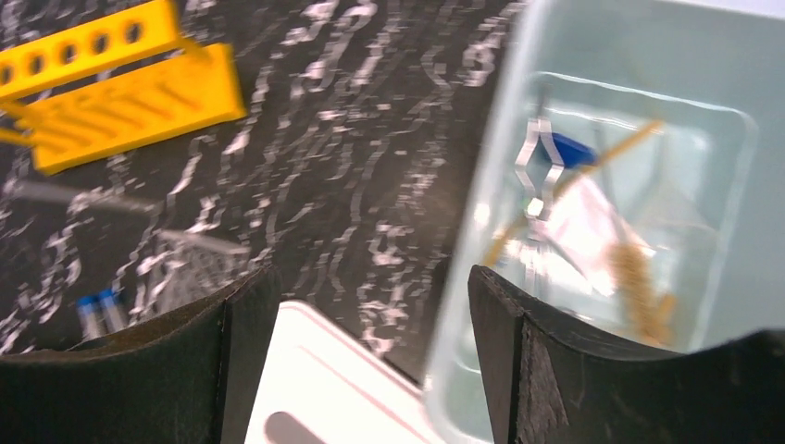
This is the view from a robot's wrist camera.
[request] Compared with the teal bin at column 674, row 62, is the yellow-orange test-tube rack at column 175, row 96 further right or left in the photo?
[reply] left
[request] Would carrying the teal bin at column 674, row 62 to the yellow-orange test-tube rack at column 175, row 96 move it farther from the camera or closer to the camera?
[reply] farther
